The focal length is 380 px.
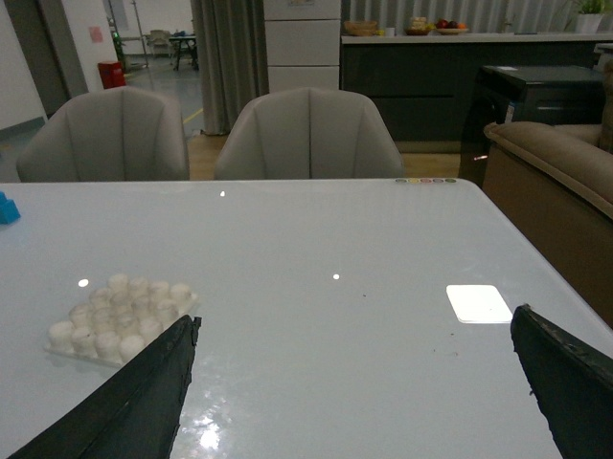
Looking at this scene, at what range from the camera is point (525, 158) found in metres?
1.322

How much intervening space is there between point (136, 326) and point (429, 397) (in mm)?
330

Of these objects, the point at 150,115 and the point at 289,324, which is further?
the point at 150,115

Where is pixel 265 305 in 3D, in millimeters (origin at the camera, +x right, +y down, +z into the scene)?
(-55, 96, 513)

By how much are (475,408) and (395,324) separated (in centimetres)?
13.2

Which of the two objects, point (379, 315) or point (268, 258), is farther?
point (268, 258)

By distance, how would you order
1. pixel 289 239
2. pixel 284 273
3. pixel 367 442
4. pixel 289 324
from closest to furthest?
pixel 367 442, pixel 289 324, pixel 284 273, pixel 289 239

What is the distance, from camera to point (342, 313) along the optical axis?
0.498m

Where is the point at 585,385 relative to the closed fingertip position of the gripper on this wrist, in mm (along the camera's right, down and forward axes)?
(48, 8, -25)

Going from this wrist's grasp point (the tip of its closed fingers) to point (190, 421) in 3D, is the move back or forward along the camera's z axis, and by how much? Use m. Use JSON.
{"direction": "forward", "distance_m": 0.264}

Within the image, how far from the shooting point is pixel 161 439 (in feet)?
0.267

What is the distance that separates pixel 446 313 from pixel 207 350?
0.305 meters

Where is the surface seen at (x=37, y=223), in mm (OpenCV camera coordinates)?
(-517, -21, 725)

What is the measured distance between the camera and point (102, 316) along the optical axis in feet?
1.470

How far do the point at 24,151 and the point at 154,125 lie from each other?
390 mm

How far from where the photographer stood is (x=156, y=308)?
0.461m

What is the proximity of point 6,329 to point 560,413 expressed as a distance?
591 mm

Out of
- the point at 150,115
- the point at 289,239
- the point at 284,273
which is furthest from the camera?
the point at 150,115

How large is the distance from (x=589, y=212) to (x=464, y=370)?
90.3 centimetres

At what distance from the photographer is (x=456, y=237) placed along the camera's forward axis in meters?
0.662

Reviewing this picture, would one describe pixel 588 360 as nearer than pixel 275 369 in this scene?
Yes

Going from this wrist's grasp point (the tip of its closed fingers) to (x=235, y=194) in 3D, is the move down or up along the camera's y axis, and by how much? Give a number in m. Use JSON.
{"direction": "up", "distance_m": 0.109}

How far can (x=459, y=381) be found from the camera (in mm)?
402

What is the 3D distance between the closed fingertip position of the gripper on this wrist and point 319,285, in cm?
45.3

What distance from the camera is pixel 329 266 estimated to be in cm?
59.1

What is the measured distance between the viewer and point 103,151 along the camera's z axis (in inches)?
39.84

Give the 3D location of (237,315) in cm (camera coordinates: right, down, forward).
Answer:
(-9.1, 10.5, 49.5)
